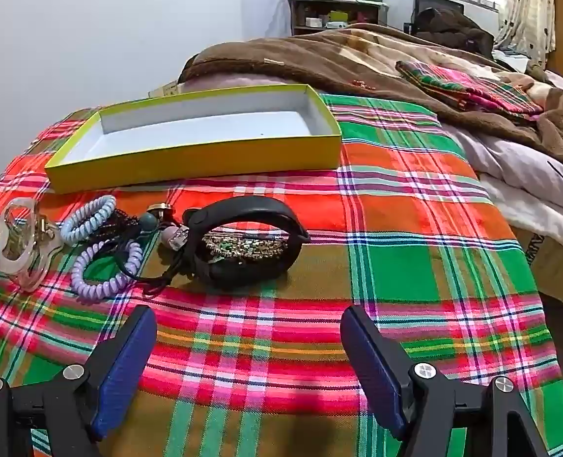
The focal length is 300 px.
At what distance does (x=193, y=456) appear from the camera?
0.327 ft

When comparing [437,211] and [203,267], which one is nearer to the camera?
[203,267]

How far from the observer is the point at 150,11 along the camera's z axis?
3.099 feet

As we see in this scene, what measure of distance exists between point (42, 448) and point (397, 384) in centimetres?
16.4

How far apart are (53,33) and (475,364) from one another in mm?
1221

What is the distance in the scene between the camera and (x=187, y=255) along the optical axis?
0.524 feet

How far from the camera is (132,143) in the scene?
1.021 feet

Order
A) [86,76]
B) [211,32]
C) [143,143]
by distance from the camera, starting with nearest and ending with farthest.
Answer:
[143,143] → [86,76] → [211,32]

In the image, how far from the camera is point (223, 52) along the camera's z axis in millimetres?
559

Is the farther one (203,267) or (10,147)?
(10,147)

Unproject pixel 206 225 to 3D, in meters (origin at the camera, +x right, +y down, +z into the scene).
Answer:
(-0.035, -0.001, 0.139)

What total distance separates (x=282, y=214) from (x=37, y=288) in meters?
0.18

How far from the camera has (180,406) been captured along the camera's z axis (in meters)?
0.12

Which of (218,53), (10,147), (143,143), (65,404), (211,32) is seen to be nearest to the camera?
(65,404)

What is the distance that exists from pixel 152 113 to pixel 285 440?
14.70 inches

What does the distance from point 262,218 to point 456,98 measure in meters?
0.62

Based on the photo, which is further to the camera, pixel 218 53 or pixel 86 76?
pixel 86 76

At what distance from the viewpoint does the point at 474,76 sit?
753 millimetres

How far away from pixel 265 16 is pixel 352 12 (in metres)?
0.75

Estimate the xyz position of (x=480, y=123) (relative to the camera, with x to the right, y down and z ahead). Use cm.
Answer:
(37.5, -19.2, 44.8)

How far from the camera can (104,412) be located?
0.185 ft

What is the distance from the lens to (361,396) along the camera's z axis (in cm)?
12.1

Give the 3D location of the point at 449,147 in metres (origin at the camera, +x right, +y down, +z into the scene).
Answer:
(0.196, -0.092, 0.303)
